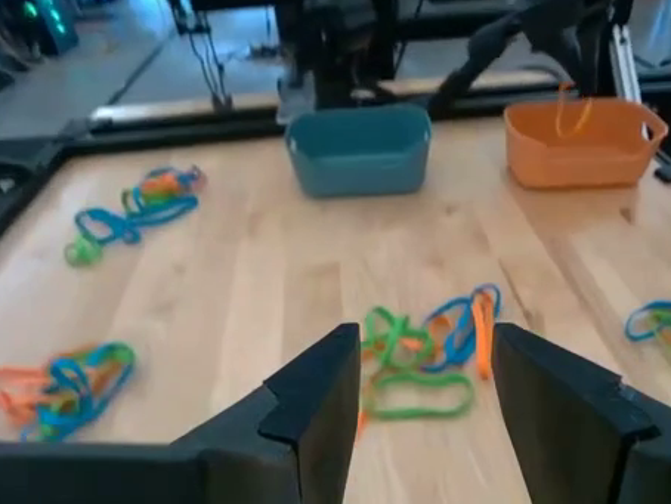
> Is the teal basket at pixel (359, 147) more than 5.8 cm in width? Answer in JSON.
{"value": true}
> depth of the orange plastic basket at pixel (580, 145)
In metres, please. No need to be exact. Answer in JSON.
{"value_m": 0.56}
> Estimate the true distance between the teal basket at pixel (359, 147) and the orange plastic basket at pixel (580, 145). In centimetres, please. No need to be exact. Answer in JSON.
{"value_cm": 26}
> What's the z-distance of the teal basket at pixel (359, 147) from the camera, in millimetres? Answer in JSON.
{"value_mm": 567}
